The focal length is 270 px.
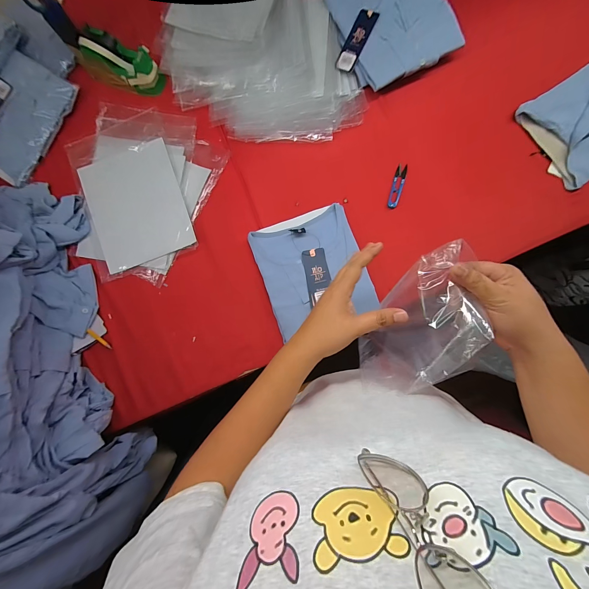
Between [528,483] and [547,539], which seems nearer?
[547,539]

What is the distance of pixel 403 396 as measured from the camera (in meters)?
0.337

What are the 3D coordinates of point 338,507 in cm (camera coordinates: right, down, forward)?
(3.1, 15.0, 19.0)

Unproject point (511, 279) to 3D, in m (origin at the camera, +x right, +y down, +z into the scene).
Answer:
(0.246, -0.017, 0.307)

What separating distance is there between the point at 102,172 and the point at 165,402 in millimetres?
530

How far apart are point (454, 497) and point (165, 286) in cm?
58.5

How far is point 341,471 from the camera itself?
216 millimetres

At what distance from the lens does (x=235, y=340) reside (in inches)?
22.48

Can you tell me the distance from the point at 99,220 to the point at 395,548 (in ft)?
2.405

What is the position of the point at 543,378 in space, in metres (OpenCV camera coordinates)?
(0.275, 0.093, 0.298)

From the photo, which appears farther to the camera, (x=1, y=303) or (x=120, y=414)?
(x=120, y=414)

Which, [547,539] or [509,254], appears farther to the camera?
[509,254]

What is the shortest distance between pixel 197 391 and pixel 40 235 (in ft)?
1.519

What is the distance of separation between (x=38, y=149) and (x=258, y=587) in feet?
2.938

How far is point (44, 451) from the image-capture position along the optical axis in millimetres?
450

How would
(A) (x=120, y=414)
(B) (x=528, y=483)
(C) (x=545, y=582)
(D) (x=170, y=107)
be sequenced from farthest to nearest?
(D) (x=170, y=107)
(A) (x=120, y=414)
(B) (x=528, y=483)
(C) (x=545, y=582)

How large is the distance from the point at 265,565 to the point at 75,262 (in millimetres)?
683

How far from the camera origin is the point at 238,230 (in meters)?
0.593

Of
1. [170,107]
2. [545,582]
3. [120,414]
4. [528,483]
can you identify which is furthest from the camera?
[170,107]

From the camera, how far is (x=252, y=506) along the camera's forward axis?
0.671 feet

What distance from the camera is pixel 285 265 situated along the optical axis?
0.553m

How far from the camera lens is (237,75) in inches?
22.82

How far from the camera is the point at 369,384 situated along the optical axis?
1.196ft
